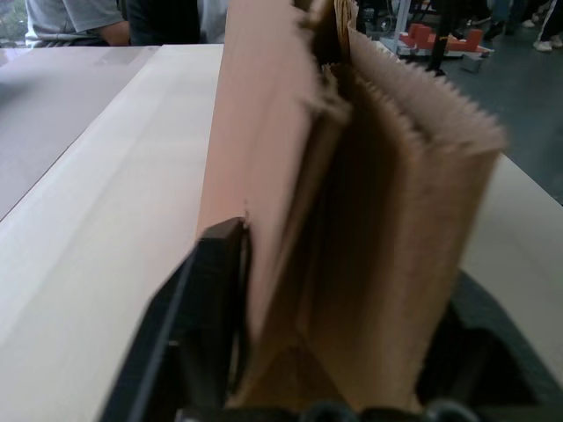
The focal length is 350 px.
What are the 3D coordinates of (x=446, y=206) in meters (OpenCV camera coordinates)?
(0.033, -0.002, 0.069)

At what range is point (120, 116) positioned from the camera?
14.00 inches

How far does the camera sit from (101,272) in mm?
194

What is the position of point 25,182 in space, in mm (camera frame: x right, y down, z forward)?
(-197, -25, 262)

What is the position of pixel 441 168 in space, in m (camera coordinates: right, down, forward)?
(0.031, -0.009, 0.067)

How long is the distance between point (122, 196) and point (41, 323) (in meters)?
0.104

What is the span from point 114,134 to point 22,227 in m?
0.130

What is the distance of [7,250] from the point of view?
0.680ft

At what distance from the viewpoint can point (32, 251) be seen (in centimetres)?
20.7

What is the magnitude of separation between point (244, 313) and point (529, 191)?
0.920ft

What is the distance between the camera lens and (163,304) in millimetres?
65

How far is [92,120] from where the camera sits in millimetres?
349

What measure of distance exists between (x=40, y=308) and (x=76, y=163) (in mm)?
148

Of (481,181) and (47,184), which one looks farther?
(47,184)

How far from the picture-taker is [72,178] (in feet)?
0.876

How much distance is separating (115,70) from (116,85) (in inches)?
2.55

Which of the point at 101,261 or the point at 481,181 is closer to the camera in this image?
the point at 481,181

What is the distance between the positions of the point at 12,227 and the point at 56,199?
34mm

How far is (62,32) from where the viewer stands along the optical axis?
97.1 centimetres

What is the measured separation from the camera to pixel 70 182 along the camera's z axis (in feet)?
0.862
